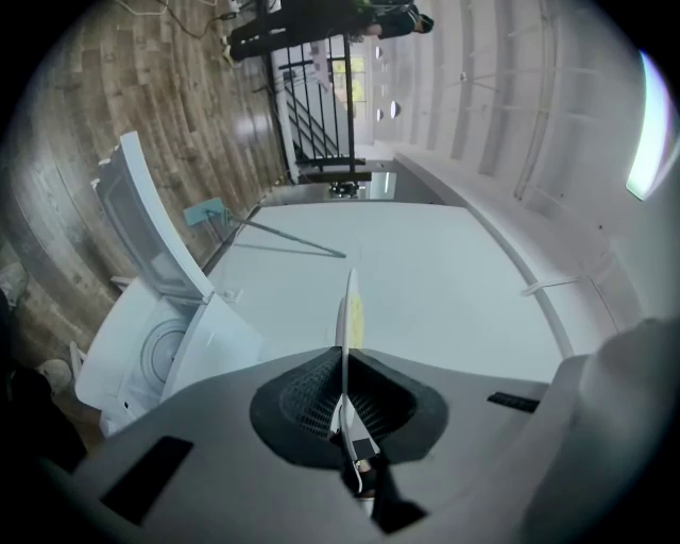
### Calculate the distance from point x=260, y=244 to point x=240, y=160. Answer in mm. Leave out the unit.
929

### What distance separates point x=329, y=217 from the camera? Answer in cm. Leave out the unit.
118.9

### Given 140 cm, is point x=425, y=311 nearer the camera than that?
yes

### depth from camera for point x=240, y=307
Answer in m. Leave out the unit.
0.671

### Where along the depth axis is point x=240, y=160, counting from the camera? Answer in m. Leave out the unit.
1.154

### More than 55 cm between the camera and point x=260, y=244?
yes

